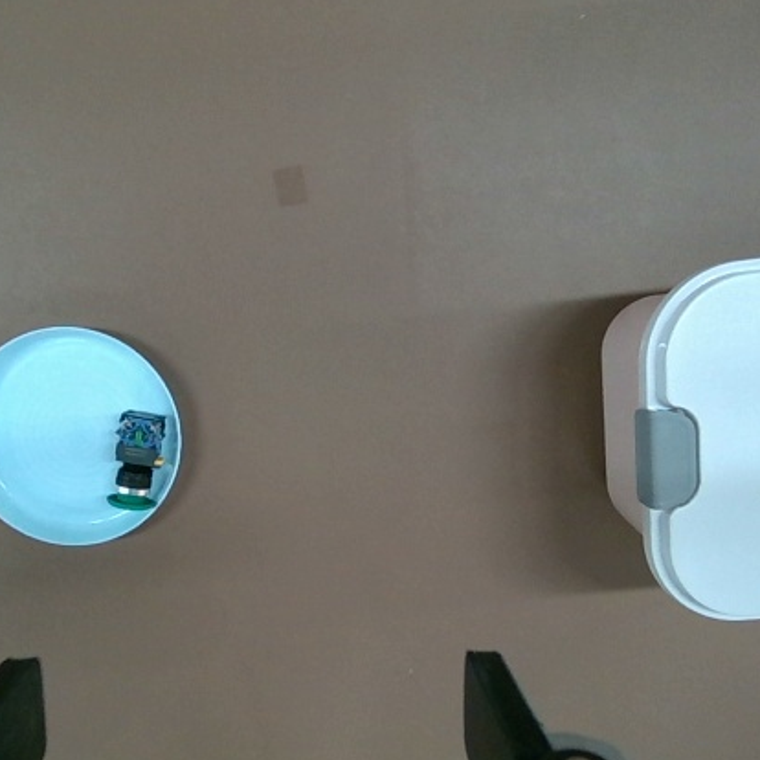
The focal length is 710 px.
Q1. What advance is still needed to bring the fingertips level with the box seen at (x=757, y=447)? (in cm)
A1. approximately 28.5 cm

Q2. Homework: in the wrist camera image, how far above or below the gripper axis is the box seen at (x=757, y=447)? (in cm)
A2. up by 0.6 cm

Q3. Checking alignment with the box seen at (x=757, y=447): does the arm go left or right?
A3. right

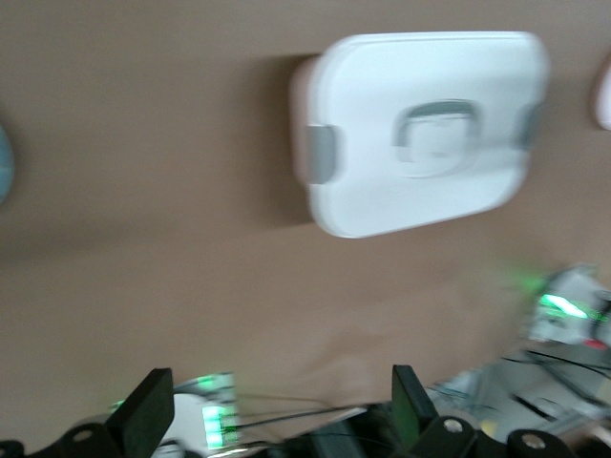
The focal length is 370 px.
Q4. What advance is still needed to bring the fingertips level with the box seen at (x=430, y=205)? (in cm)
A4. approximately 35.6 cm

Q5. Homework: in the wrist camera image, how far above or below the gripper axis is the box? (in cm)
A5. up by 7.0 cm

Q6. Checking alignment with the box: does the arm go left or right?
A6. right

